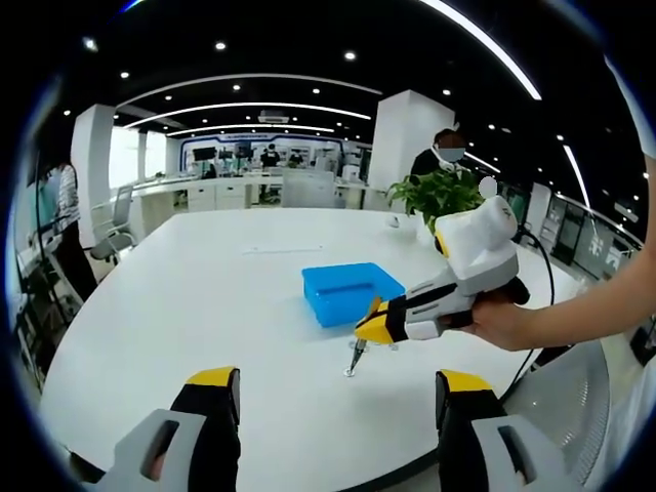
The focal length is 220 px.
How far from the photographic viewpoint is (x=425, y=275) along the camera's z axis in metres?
0.566

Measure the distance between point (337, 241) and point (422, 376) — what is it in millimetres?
522

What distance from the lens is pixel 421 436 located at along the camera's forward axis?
183 millimetres

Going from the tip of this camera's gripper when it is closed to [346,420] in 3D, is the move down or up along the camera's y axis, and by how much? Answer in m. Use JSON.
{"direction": "down", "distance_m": 0.123}

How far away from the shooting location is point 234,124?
3795 mm

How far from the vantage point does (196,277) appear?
42.8 cm

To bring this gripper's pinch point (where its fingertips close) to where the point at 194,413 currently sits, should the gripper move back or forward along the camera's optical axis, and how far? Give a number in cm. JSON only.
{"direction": "back", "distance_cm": 6.2}

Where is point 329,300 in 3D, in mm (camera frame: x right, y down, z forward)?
(-18, 70, 414)

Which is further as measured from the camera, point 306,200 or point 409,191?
point 306,200

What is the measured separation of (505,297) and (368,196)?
3198mm

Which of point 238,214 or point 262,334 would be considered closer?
point 262,334

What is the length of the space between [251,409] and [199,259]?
44.7 cm

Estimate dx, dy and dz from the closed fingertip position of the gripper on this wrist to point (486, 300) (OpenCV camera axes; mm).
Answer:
(128, -26, 44)

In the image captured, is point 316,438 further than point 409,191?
No

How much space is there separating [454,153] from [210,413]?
174.2 centimetres

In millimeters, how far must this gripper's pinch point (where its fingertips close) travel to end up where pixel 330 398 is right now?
158

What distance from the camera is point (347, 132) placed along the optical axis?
14.464 feet

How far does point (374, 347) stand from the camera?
31.8 centimetres

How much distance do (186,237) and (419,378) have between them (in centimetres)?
80.6

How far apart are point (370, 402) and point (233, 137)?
555.7 centimetres

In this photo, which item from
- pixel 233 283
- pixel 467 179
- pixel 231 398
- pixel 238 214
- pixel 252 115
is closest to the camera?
pixel 231 398

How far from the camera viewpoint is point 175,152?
3723 millimetres

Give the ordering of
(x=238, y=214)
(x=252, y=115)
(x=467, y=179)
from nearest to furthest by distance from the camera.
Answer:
(x=467, y=179) < (x=238, y=214) < (x=252, y=115)

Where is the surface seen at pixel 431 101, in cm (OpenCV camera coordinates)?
(126.3, -223.0, 215.9)

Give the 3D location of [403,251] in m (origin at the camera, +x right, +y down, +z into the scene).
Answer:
(0.216, -0.043, 0.707)

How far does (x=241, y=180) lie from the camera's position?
7.127 ft

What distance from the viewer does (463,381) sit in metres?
0.082
